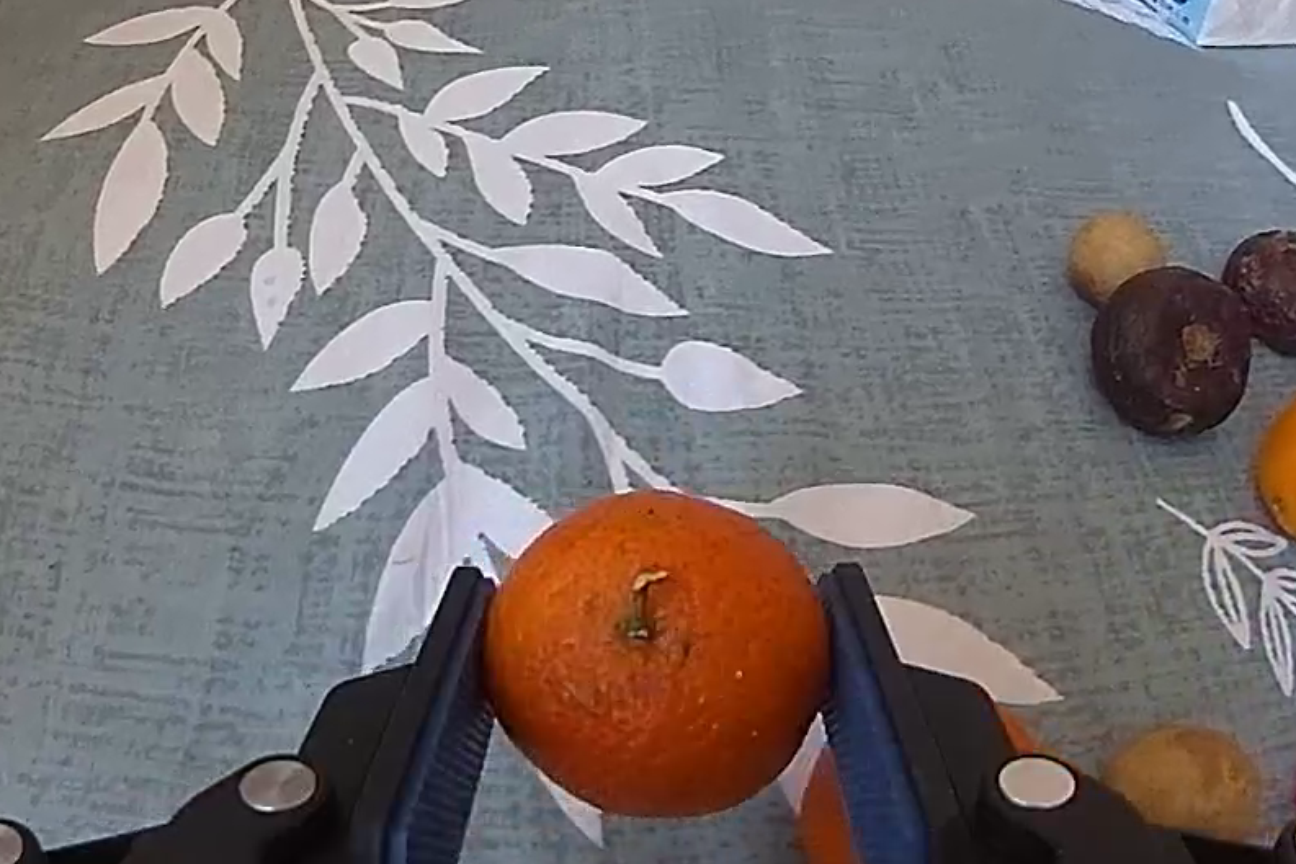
If this camera image were flipped horizontally twice, which side of the small brown fruit at 1170,338 would the orange fruit at 652,641 be on: left or right?
left
Which way should the small brown fruit at 1170,338 slide to reach the farther side edge of the photo, right or left?
left
Stretching a string straight from the camera to each, which of the orange fruit at 652,641 or the small brown fruit at 1170,338 needs less string?
the orange fruit
